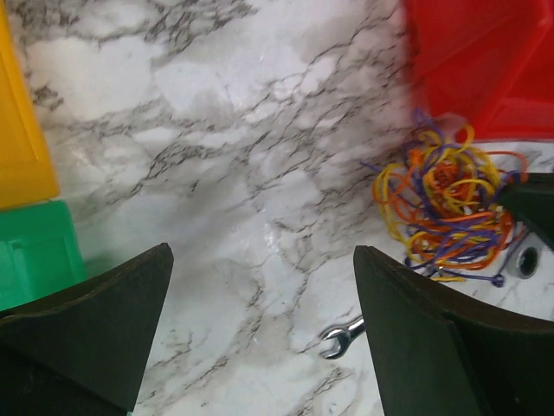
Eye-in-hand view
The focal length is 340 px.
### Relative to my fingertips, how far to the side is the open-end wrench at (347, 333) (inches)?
For the fingers to line up with the open-end wrench at (347, 333), the hand should shift 2.3 inches to the right.

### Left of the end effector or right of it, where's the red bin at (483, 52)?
The lateral correction needed for the red bin at (483, 52) is to the right.

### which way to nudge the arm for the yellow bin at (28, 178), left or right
To bring the tool in line with the yellow bin at (28, 178), nudge it left.

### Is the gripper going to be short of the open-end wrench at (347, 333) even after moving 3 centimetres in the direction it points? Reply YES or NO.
NO

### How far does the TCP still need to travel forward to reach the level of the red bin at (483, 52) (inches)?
Along where the gripper points, the separation between its tips and the red bin at (483, 52) is 4.0 inches.

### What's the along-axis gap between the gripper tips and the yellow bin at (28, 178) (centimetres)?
Counting only the direction the gripper points, the yellow bin at (28, 178) is ahead of the jaw tips by 2.0 centimetres.

